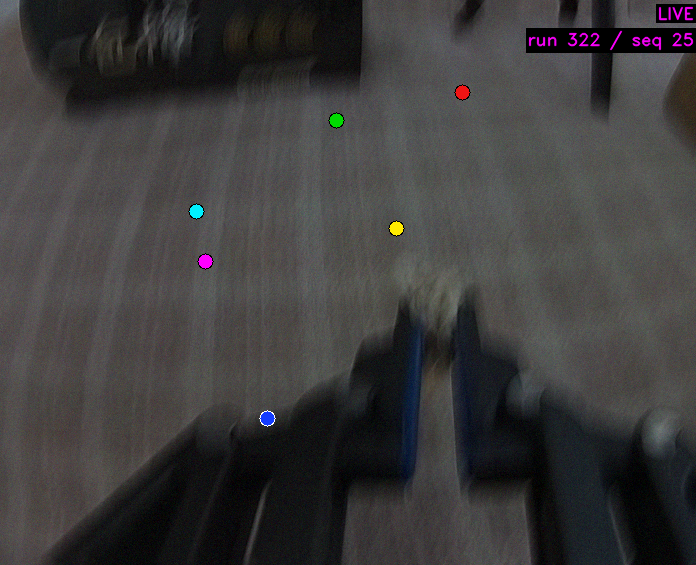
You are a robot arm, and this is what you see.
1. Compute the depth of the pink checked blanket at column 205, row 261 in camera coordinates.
0.194m
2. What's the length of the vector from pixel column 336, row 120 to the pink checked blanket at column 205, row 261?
0.111m
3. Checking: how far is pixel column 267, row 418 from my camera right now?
0.159m
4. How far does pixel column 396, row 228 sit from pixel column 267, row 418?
0.101m
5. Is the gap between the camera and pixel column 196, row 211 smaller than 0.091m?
no
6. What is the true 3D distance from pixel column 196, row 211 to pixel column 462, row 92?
0.175m
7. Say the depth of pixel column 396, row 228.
0.199m
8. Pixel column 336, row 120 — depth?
0.240m
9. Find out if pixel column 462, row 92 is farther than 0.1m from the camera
yes
